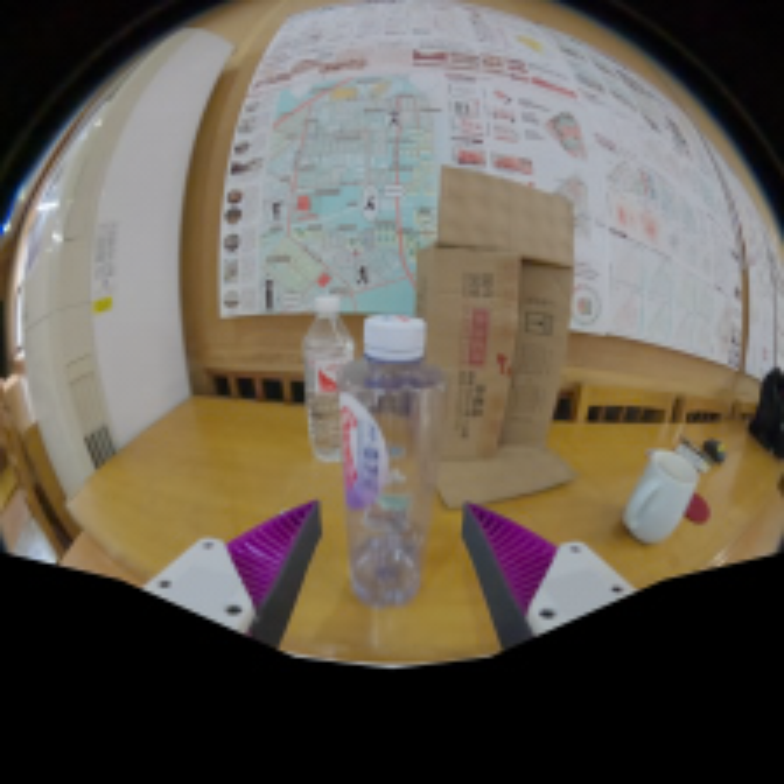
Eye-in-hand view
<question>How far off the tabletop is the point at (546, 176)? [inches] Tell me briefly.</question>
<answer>Its height is 20.3 in.</answer>
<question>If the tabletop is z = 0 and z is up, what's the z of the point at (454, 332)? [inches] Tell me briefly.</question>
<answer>It's 7.6 in up.</answer>
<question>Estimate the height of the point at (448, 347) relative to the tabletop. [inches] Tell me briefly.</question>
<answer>It's 6.8 in up.</answer>
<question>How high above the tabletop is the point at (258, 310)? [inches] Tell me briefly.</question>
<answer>It's 7.6 in up.</answer>
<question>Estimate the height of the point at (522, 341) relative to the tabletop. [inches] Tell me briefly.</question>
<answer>Its height is 7.0 in.</answer>
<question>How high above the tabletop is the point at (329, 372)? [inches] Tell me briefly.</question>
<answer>Its height is 5.5 in.</answer>
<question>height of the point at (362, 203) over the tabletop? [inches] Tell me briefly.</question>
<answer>It's 16.0 in up.</answer>
